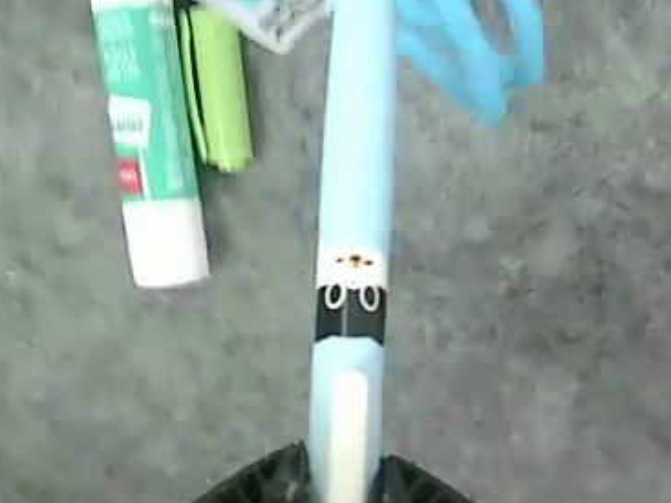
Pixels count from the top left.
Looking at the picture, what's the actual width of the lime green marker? approx. 1.6 cm
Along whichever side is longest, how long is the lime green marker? approx. 4.2 cm
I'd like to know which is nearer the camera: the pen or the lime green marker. the pen
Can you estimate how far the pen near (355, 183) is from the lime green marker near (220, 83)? approx. 10.0 cm
